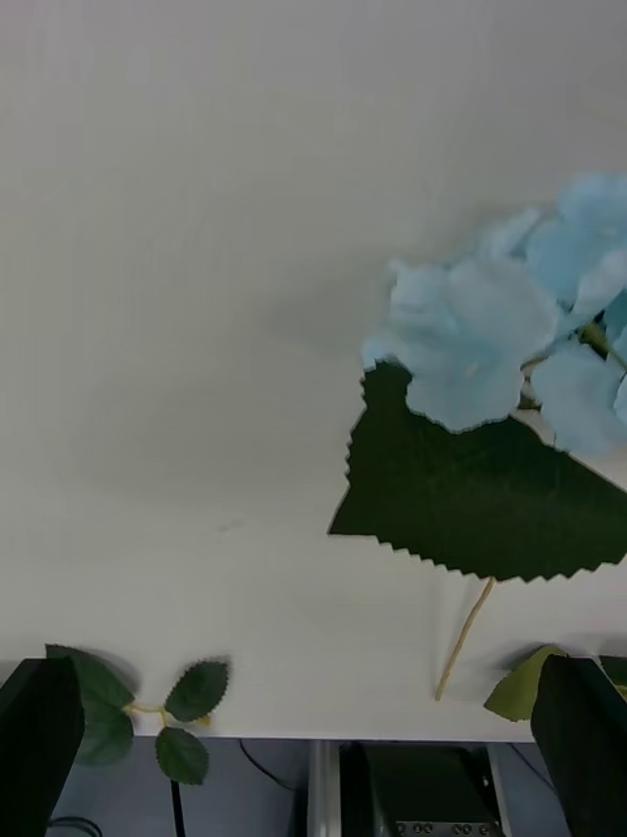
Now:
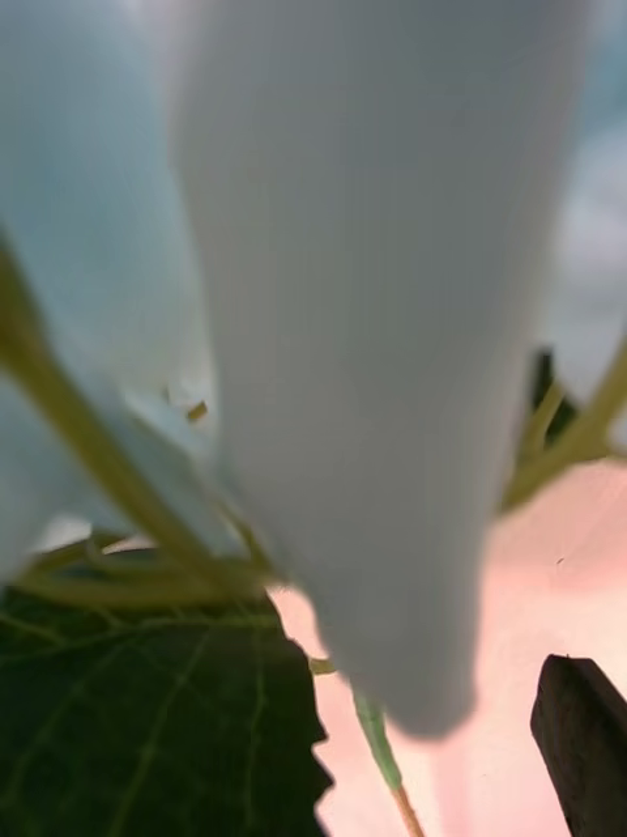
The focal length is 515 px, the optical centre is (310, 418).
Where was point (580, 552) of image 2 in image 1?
out of view
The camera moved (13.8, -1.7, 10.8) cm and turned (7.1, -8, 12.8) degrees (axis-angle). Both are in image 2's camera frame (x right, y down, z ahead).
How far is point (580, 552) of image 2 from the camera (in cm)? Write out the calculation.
Same point in image 1: out of view, so can't triangulate
Depth ≈ 12.5 cm
